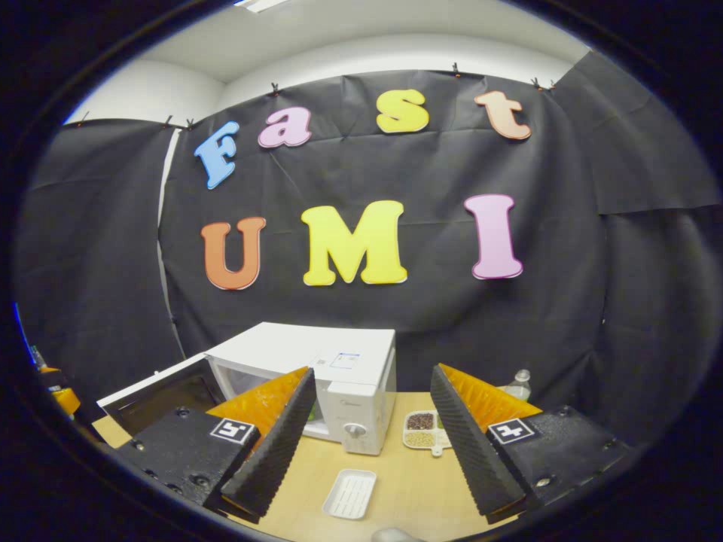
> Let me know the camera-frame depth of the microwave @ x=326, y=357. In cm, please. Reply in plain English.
The microwave @ x=326, y=357 is at a depth of 47.8 centimetres.
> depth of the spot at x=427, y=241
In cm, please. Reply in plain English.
The distance between the lens and the spot at x=427, y=241 is 74.8 centimetres.
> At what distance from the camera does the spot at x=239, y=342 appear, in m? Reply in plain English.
The spot at x=239, y=342 lies at roughly 0.563 metres from the camera.
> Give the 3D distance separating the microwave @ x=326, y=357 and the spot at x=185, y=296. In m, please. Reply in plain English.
The real-world distance between the microwave @ x=326, y=357 and the spot at x=185, y=296 is approximately 0.900 metres.
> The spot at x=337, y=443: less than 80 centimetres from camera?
yes
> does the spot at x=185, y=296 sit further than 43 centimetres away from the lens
yes
